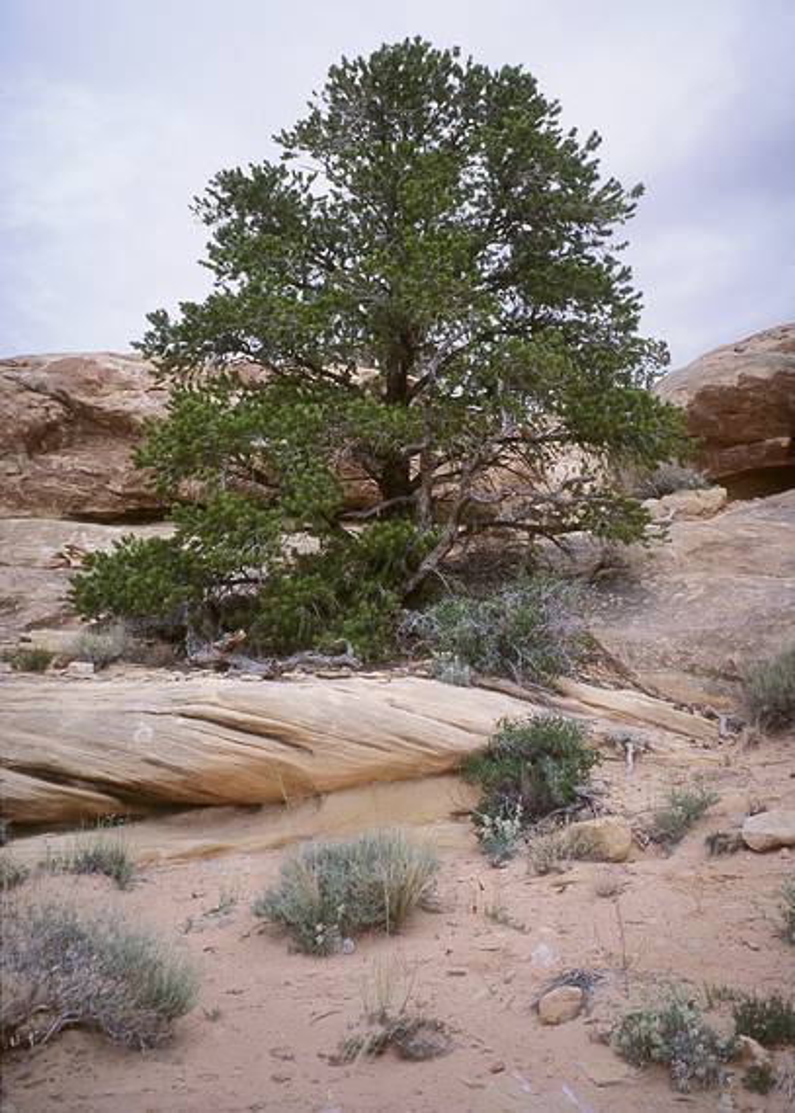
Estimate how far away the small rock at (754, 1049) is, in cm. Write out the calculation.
Opposite edges: (736, 1052), (769, 1052)
True span ≈ 12.6 cm
Apparent span = 769 − 736 = 33 px
Focal length ≈ 860 px
Depth = focal length × true span / apparent span = 860 × 12.6 / 33 = 328.4 cm
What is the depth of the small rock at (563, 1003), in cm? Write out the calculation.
Opposite edges: (537, 1005), (583, 1005)
True span ≈ 20.6 cm
Apparent span = 583 − 537 = 46 px
Depth = focal length × true span / apparent span = 860 × 20.6 / 46 = 385.1 cm
